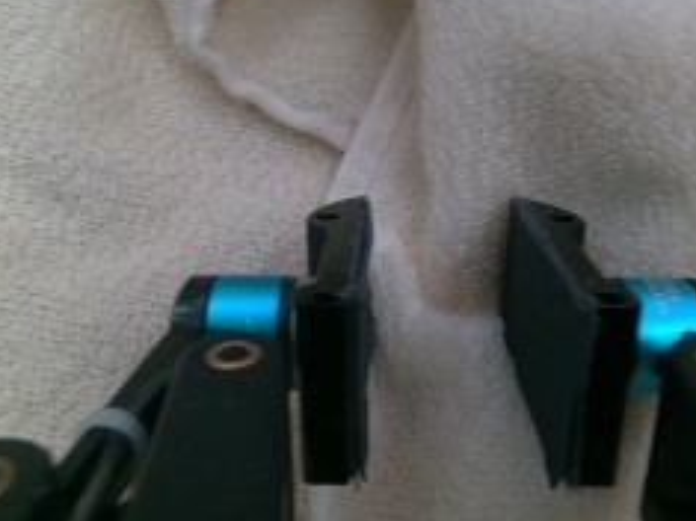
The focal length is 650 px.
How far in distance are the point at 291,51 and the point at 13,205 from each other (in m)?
0.060

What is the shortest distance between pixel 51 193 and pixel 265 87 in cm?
4.3

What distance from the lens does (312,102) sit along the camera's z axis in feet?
0.410

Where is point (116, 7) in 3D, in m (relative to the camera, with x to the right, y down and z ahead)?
(-0.044, -0.048, 0.121)

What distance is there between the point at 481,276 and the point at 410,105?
0.040 m

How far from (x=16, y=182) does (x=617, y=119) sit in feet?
0.317

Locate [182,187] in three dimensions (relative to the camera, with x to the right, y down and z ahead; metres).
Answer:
(-0.028, -0.012, 0.108)

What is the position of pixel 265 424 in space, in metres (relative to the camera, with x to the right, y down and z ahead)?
(-0.008, 0.015, 0.062)

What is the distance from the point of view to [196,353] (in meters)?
0.072

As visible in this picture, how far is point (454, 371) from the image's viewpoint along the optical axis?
98 mm

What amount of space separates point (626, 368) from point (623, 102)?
51 millimetres

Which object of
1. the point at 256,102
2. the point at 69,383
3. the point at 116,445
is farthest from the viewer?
the point at 256,102

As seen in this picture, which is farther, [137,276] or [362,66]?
[362,66]

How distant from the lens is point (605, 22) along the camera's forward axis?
0.362 ft

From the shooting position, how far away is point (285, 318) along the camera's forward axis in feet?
0.273

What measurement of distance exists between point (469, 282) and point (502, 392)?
19 mm

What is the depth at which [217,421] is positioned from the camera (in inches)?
2.47

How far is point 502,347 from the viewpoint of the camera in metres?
0.101

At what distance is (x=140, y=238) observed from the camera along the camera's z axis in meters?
0.102

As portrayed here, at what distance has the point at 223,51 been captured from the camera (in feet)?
0.395

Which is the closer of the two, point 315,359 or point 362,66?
point 315,359

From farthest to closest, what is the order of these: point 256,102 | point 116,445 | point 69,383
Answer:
point 256,102 → point 69,383 → point 116,445
